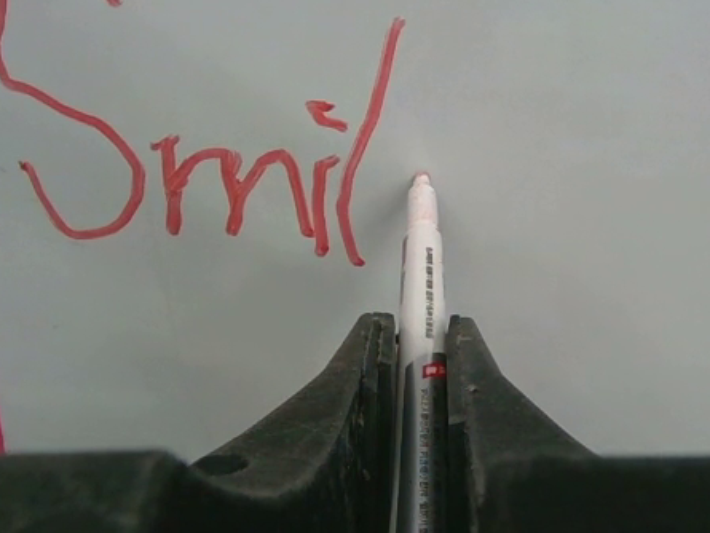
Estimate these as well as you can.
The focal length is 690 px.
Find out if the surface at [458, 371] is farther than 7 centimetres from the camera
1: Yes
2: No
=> 1
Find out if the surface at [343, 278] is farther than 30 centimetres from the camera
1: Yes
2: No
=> 2
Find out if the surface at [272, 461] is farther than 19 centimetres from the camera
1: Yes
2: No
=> 2
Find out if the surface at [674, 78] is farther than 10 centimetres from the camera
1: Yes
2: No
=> 1
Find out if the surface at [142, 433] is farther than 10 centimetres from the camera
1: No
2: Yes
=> 2
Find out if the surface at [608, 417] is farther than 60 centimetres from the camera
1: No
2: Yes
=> 1
